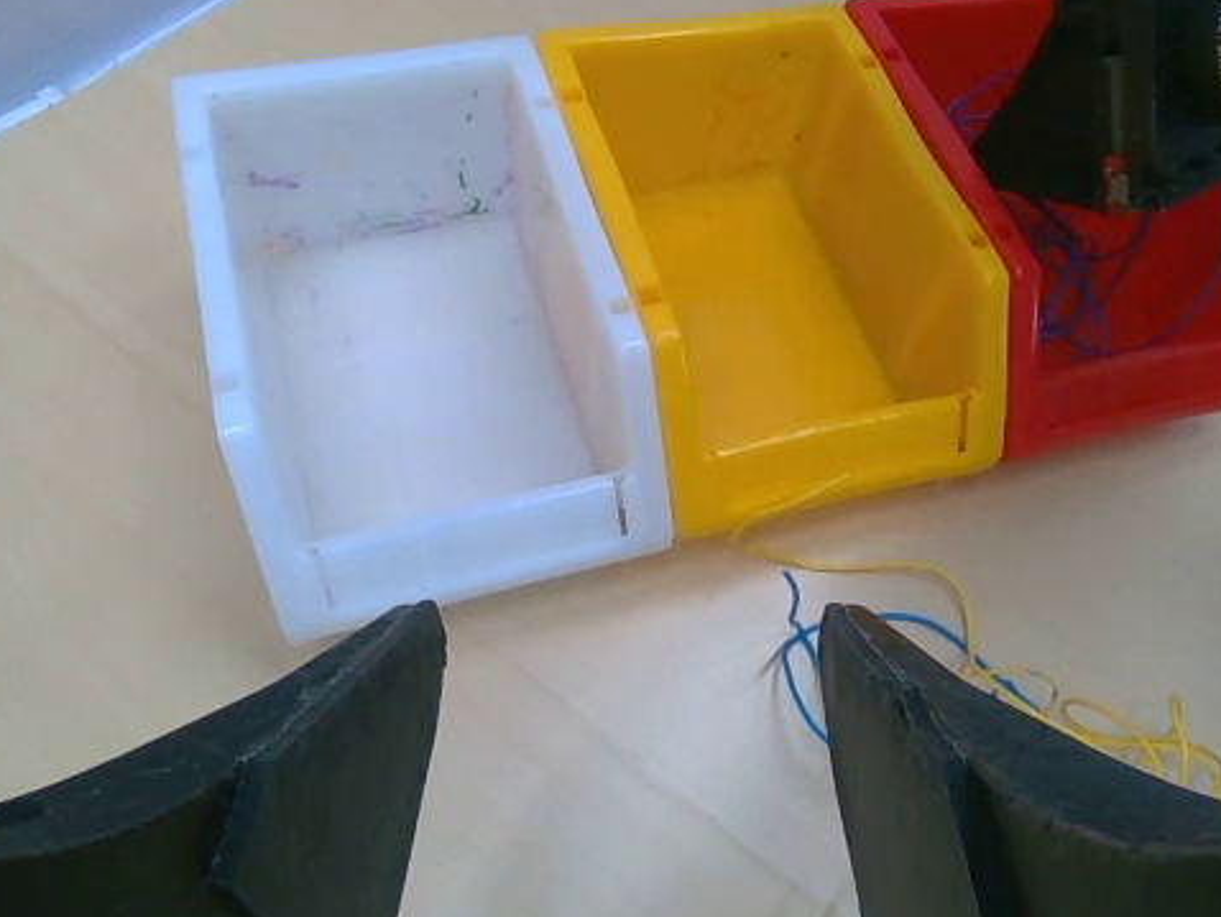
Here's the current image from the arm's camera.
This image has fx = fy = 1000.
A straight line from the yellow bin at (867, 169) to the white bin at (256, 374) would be 22.5 centimeters long.
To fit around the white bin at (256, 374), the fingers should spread 11.9 centimeters.
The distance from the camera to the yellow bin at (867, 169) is 36.7 centimeters.
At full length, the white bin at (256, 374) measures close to 18.6 centimeters.
